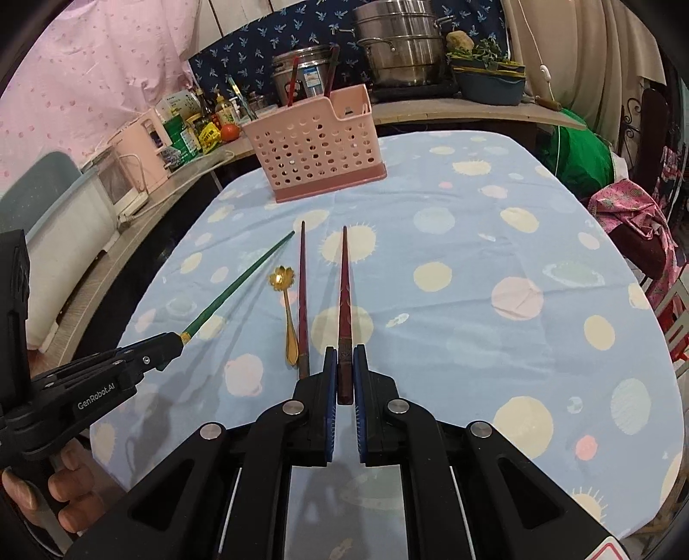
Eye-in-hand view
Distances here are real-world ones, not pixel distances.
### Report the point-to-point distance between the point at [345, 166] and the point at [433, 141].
21.8 cm

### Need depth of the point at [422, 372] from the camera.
17.8 cm

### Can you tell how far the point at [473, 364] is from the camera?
16.9 cm

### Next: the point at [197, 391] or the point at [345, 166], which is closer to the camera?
the point at [197, 391]

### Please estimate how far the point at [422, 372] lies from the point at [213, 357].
19.5 cm

